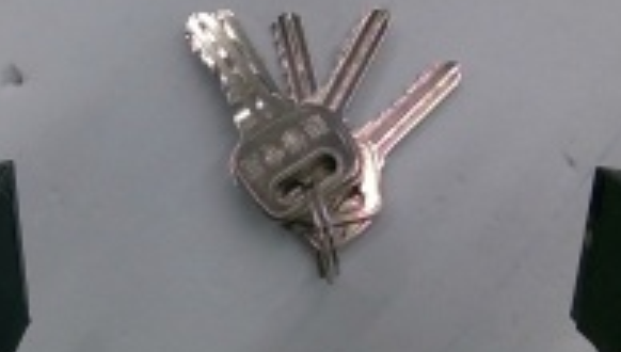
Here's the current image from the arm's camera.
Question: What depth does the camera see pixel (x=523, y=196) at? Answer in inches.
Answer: Approx. 6.1 inches.

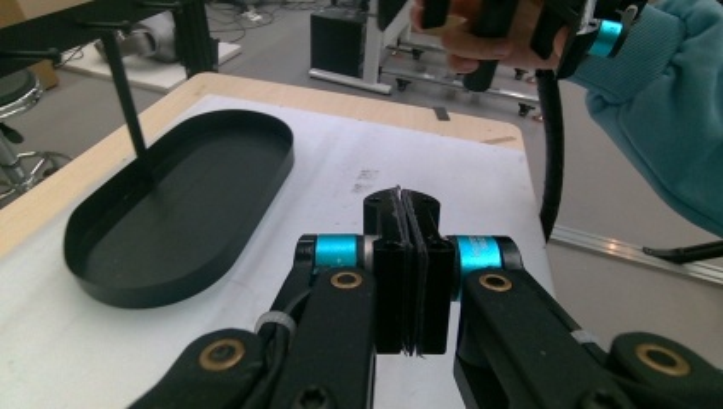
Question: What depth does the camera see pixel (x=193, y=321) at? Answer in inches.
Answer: Approx. 11.9 inches.

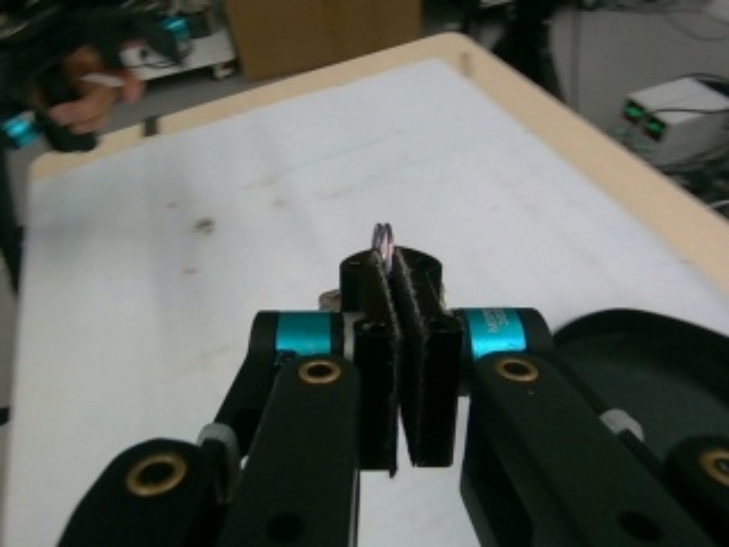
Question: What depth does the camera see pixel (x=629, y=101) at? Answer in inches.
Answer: Approx. 57.4 inches.

